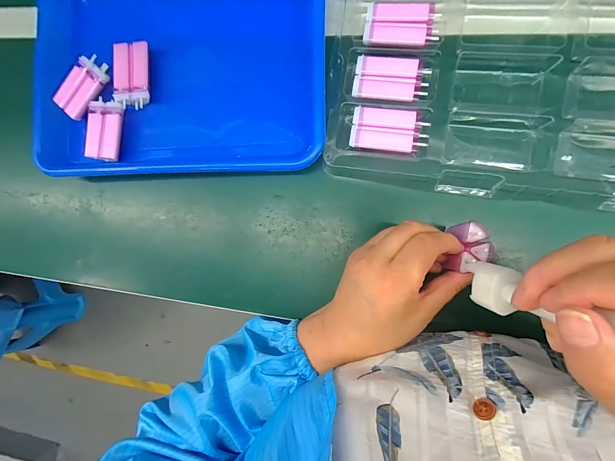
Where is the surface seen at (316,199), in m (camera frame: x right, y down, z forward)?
(0.009, -0.032, 0.310)

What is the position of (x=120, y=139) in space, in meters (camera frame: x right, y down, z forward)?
(-0.213, -0.104, 0.338)

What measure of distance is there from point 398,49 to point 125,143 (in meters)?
0.31

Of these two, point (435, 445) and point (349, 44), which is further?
point (349, 44)

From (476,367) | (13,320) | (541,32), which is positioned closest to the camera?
(476,367)

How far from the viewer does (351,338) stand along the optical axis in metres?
0.23

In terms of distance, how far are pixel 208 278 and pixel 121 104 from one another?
21.9 cm

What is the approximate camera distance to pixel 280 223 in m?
0.32

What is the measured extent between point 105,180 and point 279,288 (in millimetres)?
247

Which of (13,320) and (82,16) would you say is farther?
(13,320)

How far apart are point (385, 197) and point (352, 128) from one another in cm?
7.5

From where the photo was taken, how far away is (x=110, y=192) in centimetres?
35.4

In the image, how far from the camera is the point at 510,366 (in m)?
0.20

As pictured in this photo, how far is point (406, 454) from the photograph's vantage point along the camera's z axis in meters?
0.16

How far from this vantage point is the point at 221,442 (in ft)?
0.84

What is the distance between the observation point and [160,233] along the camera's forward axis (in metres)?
0.34

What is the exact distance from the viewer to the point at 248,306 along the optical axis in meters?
0.31

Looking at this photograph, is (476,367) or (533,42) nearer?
(476,367)

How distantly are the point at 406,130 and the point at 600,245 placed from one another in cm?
17.6

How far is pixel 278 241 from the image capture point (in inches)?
12.36

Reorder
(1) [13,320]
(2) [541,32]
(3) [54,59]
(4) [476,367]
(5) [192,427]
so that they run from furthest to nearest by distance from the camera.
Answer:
(1) [13,320] > (3) [54,59] > (2) [541,32] > (5) [192,427] > (4) [476,367]

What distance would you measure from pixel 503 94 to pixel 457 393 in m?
0.27

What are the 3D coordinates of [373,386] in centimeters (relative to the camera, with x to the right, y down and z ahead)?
(4.3, 10.1, 19.2)
